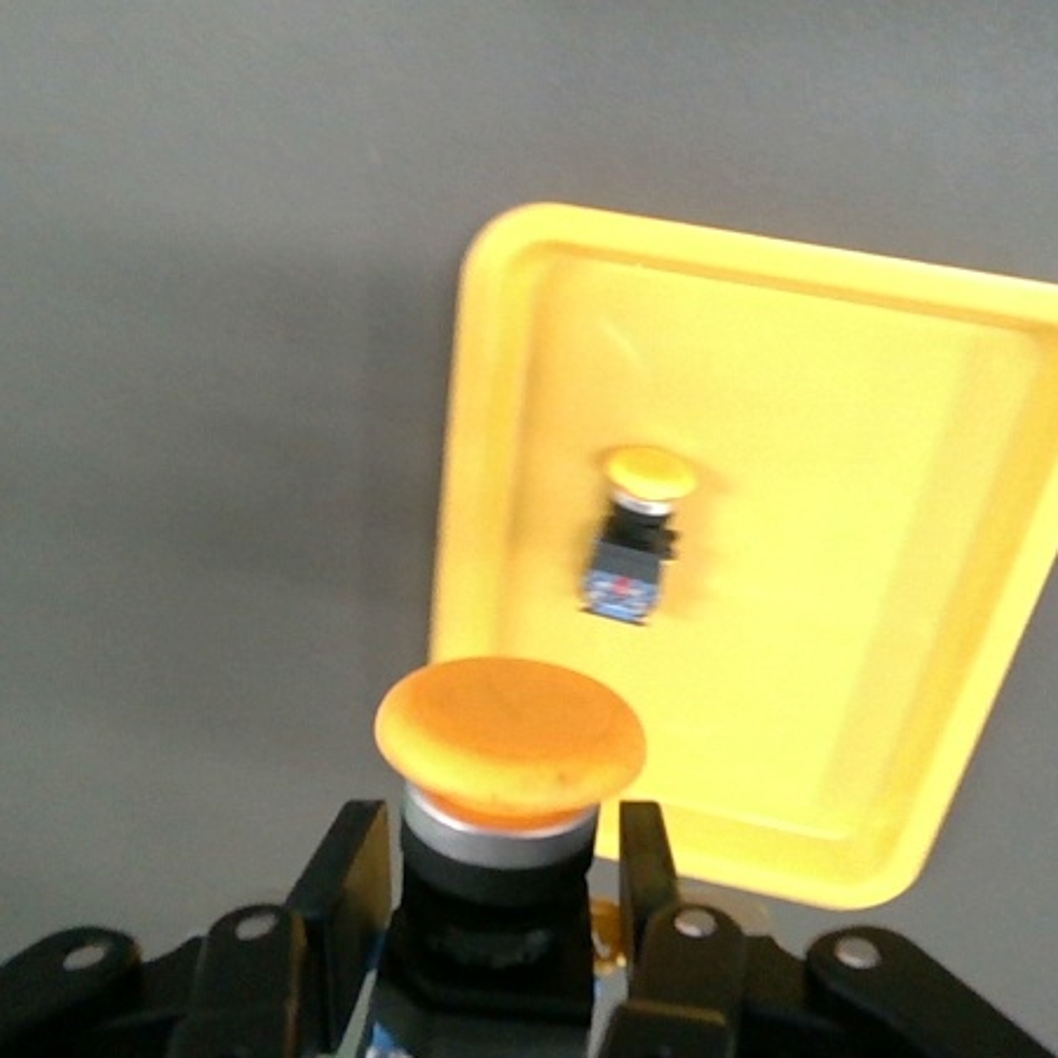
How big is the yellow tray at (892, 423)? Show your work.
Physical span ~ 26.5 cm
Edge pixels: (442, 514), (1030, 610)
Span in the image = sqrt((1030 - 442)**2 + (610 - 514)**2) = 596 px
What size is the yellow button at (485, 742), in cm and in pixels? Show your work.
Physical span ~ 3.7 cm
Edge pixels: (378, 742), (643, 742)
Span in the image = 643 - 378 = 265 px
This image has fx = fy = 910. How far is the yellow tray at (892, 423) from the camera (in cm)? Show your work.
Depth = focal length * physical span / span in the image = 910 * 26.5 / 596 = 40.5 cm
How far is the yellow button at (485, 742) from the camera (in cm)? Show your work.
Depth = focal length * physical span / span in the image = 910 * 3.7 / 265 = 12.7 cm
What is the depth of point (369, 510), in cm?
46.5
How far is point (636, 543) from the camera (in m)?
0.41
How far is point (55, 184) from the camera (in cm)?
42.0
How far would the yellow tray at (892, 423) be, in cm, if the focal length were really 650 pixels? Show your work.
Depth = focal length * physical span / span in the image = 650 * 26.5 / 596 = 28.9 cm
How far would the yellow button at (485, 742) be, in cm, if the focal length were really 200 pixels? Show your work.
Depth = focal length * physical span / span in the image = 200 * 3.7 / 265 = 2.8 cm
